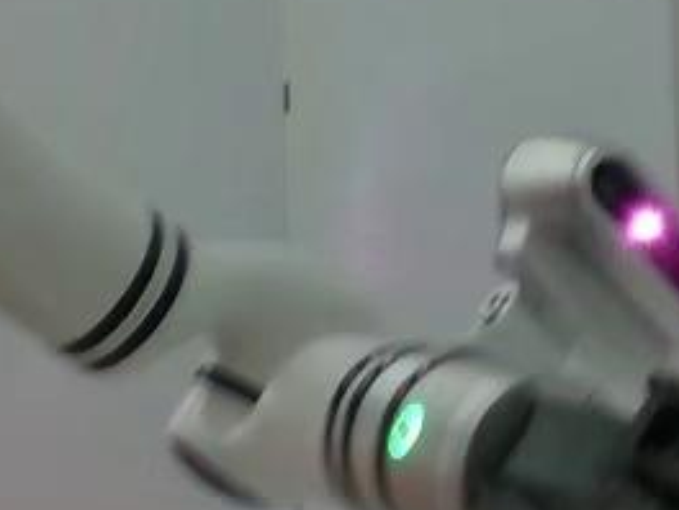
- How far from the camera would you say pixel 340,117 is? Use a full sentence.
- Seen from the camera, pixel 340,117 lies at a depth of 1.46 m.
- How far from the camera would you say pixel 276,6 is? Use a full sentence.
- Seen from the camera, pixel 276,6 lies at a depth of 1.47 m.
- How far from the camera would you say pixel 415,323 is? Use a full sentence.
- Seen from the camera, pixel 415,323 lies at a depth of 1.47 m.
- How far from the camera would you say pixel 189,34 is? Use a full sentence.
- Seen from the camera, pixel 189,34 lies at a depth of 1.49 m.
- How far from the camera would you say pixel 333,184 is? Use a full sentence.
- Seen from the camera, pixel 333,184 lies at a depth of 1.47 m.
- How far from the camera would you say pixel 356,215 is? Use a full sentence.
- Seen from the camera, pixel 356,215 lies at a depth of 1.47 m.
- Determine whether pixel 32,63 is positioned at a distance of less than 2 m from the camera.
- yes
